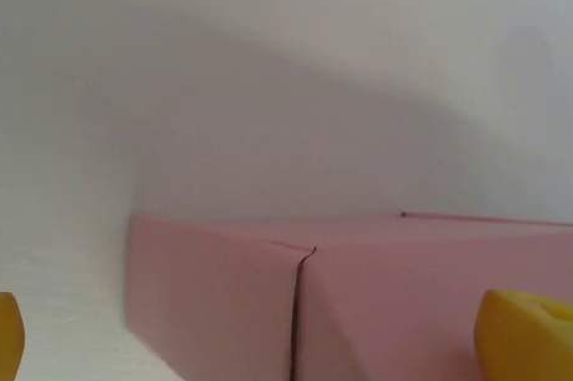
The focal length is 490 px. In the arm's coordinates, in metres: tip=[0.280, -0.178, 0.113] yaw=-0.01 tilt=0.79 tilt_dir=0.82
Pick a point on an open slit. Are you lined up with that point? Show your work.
Open slit: at (295, 333)
Going straight down, the gripper lands at: (99, 252)
Error right in the picture ≈ 0.009 m
Error up in the picture ≈ -0.005 m
Picture right, in the arm's axes = (cos(yaw), sin(yaw)) = (cos(-0.01), sin(-0.01)) = (1.000, -0.010)
Picture up, in the arm's axes = (-sin(yaw), cos(yaw)) = (0.010, 1.000)
Move = error right × picture right + error up × picture up = 0.009 × (1.000, -0.010) + (-0.005) × (0.010, 1.000) = (0.009, -0.005) m
Goal = tip + move = (0.280, -0.178) + (0.009, -0.005) = (0.289, -0.183) m
Length of the move = √(0.009² + (-0.005)²) = 0.010 m
Lined up (within 0.02 m)? 0.010 < 0.02, so yes
